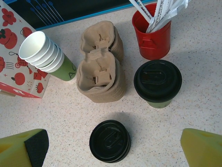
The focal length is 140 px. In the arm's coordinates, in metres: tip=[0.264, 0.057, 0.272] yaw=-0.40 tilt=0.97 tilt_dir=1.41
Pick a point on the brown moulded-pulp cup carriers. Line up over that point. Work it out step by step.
Brown moulded-pulp cup carriers: at (100, 69)
Spot straight below the gripper: (150, 148)
Gap right in the image ≈ -0.098 m
Gap up in the image ≈ 0.189 m
Image right, in the arm's axes = (cos(yaw), sin(yaw)) = (cos(-0.40), sin(-0.40)) = (0.921, -0.389)
Image up, in the arm's axes = (-sin(yaw), cos(yaw)) = (0.389, 0.921)
Move = gap right * image right + gap up * image up = -0.098 * (0.921, -0.389) + 0.189 * (0.389, 0.921) = (-0.017, 0.212) m
Goal = tip + move = (0.264, 0.057) + (-0.017, 0.212) = (0.247, 0.269) m
Distance to move = sqrt((-0.017)^2 + 0.212^2) = 0.213 m
Already lined up (within 0.02 m)? 0.213 >= 0.02, so no
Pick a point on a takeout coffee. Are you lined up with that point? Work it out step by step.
Takeout coffee: at (157, 82)
Spot straight below the gripper: (150, 148)
Gap right in the image ≈ 0.038 m
Gap up in the image ≈ 0.106 m
Image right, in the arm's axes = (cos(yaw), sin(yaw)) = (cos(-0.40), sin(-0.40)) = (0.921, -0.389)
Image up, in the arm's axes = (-sin(yaw), cos(yaw)) = (0.389, 0.921)
Move = gap right * image right + gap up * image up = 0.038 * (0.921, -0.389) + 0.106 * (0.389, 0.921) = (0.076, 0.083) m
Goal = tip + move = (0.264, 0.057) + (0.076, 0.083) = (0.340, 0.140) m
Distance to move = sqrt(0.076^2 + 0.083^2) = 0.113 m
Lined up (within 0.02 m)? 0.113 >= 0.02, so no
